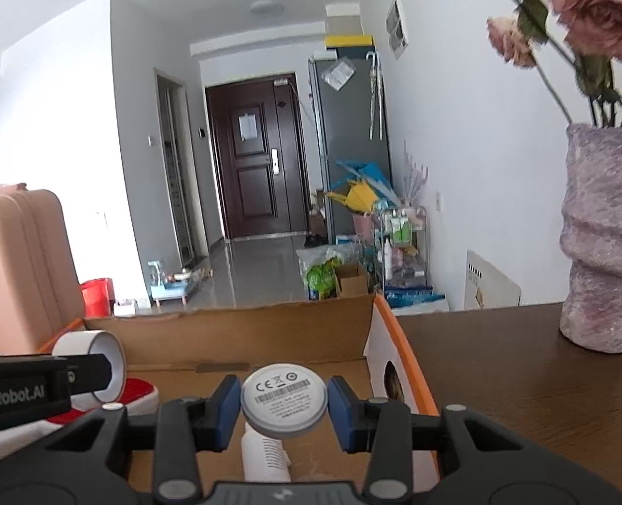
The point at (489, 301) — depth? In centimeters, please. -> Roughly 109.6 centimeters.
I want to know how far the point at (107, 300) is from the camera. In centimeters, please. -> It's about 254.8 centimeters away.
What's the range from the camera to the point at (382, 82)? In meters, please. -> Close to 2.630 meters.
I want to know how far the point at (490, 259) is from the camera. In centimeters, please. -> About 111.8 centimeters.
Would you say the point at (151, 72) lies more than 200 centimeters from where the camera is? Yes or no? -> Yes
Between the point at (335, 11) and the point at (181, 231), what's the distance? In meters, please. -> Straight line: 2.789 meters.
